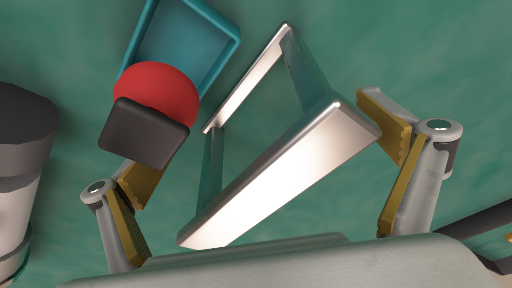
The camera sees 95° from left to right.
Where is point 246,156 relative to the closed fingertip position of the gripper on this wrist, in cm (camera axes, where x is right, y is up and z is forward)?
(-1.2, -2.7, 8.2)

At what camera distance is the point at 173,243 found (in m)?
0.382

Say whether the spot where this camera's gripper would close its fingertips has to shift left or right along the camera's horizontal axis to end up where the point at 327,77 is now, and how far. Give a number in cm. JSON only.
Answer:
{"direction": "right", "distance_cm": 5.8}

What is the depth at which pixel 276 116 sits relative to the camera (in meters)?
0.220

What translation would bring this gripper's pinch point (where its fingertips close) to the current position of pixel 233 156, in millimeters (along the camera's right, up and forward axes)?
(-26, -27, 81)

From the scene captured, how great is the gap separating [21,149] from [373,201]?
0.379 metres

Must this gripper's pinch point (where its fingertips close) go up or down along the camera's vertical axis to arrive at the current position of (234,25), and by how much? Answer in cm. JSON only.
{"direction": "up", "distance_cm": 6.5}

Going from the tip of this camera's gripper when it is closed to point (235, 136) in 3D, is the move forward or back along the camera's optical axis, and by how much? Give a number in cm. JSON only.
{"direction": "forward", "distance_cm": 6.1}

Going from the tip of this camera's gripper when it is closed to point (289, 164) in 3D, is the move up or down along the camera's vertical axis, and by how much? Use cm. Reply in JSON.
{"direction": "down", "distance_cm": 2.2}

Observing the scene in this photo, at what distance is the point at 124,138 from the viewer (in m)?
0.097

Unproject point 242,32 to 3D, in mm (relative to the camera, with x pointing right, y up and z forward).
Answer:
(-10, 79, 167)

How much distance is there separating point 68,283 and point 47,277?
0.563m

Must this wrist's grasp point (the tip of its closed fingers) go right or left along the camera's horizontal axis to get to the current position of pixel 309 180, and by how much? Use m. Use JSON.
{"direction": "right", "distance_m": 0.023}

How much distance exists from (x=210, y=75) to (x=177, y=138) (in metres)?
0.085

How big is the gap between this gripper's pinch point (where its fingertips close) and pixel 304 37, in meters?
0.072

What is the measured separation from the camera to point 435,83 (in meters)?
0.206

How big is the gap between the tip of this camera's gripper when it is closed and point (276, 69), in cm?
5.1

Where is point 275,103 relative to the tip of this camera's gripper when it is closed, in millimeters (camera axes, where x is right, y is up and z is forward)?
(16, 22, 38)

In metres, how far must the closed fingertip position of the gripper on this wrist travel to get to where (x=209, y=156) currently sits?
0.048

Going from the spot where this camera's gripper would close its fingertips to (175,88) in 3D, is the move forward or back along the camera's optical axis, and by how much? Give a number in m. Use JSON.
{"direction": "back", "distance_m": 0.064}
